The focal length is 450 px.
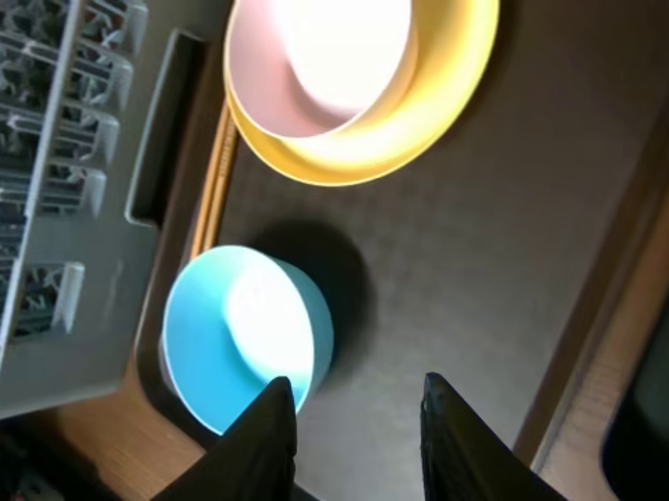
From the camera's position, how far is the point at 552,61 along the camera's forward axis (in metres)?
0.234

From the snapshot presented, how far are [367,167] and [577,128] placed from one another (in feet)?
0.385

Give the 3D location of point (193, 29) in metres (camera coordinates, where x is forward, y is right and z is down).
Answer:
(0.335, -0.104, -0.163)

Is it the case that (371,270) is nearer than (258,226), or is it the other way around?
(371,270)

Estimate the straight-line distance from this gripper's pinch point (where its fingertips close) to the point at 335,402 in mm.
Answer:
216

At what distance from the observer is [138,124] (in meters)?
0.330

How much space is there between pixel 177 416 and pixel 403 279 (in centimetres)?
22.1

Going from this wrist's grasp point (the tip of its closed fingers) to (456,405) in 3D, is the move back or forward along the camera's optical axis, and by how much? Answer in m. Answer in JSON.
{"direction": "back", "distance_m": 0.018}

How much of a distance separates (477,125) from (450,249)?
0.072 meters

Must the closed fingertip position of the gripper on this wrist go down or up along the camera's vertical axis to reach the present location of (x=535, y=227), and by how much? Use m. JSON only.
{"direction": "up", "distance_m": 0.047}

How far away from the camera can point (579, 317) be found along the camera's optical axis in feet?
0.750

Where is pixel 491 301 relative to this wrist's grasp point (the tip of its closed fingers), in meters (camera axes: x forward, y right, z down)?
(0.156, 0.085, -0.006)

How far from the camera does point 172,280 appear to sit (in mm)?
366

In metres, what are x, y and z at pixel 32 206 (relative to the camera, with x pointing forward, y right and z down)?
(0.296, -0.194, -0.028)

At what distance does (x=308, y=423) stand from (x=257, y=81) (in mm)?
231

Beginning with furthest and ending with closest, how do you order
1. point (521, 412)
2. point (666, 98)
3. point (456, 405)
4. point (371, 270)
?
point (371, 270), point (521, 412), point (666, 98), point (456, 405)

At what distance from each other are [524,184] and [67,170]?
0.290 meters

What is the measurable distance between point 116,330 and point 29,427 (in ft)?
0.661

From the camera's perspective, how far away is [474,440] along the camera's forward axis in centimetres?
6.6

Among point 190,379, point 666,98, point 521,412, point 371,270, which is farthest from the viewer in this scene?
point 190,379

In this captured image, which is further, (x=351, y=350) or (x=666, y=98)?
(x=351, y=350)

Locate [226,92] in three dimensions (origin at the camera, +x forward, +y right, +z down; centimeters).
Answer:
(31.5, -7.5, -11.0)

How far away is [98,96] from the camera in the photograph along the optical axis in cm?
30.4

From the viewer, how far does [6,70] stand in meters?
0.453

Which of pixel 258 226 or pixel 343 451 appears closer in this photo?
pixel 343 451

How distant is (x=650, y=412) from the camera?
214 millimetres

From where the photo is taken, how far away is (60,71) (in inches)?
11.01
